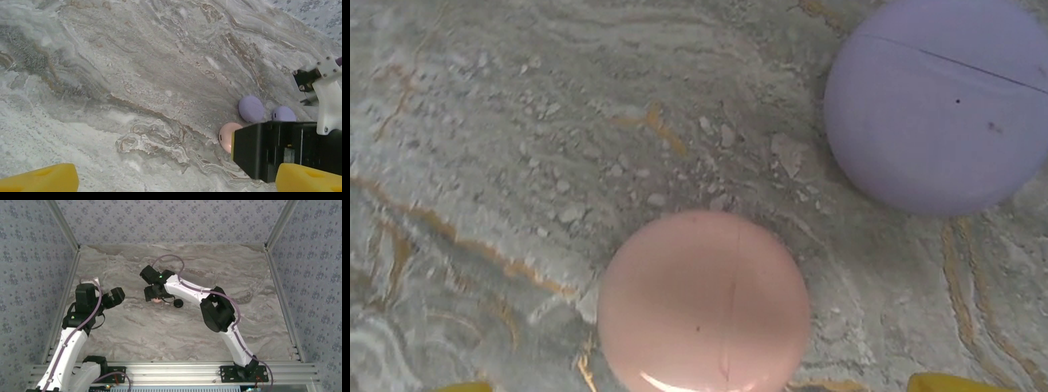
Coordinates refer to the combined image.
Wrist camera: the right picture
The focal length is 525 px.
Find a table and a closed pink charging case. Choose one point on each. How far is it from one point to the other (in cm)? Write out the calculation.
Table: at (466, 85), depth ~ 13.5 cm
Closed pink charging case: at (704, 314), depth ~ 11.5 cm
Difference in the image plane ~ 8.3 cm
Depth difference = 13.5 - 11.5 = 2.0 cm
Straight-line distance = sqrt(difference in the image plane**2 + depth difference**2) = sqrt(8.3**2 + 2.0**2) = 8.5 cm
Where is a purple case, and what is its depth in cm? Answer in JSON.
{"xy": [945, 102], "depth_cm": 10.8}
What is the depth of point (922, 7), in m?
0.108
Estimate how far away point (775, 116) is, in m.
0.130
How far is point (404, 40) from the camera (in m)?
0.135
